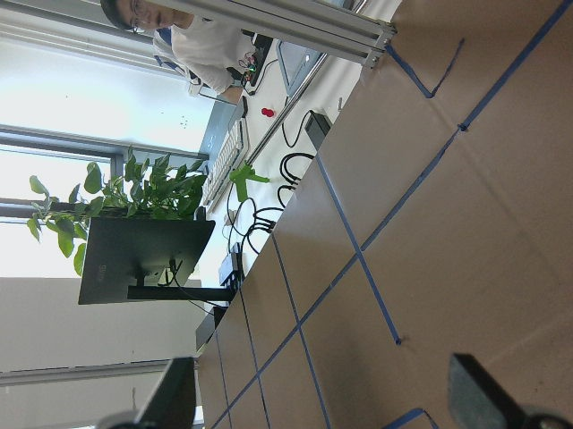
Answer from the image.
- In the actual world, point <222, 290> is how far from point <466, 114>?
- 0.978 m
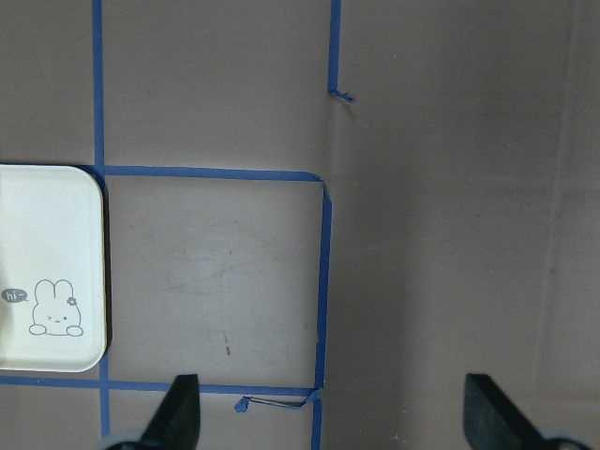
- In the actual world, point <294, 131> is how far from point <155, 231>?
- 0.182 m
